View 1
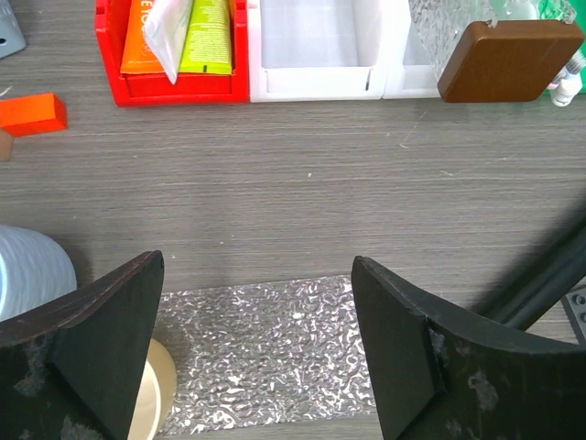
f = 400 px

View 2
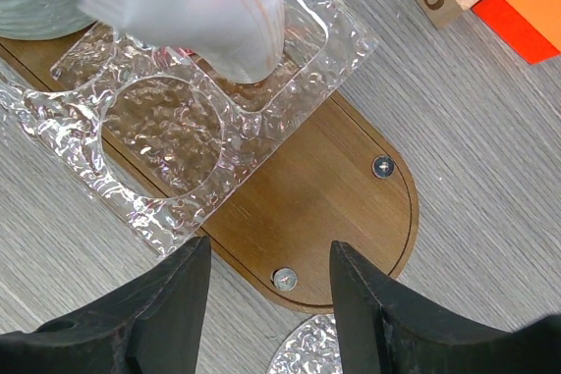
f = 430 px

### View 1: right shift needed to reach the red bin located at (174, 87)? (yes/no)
No

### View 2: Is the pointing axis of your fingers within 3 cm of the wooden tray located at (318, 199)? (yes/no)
No

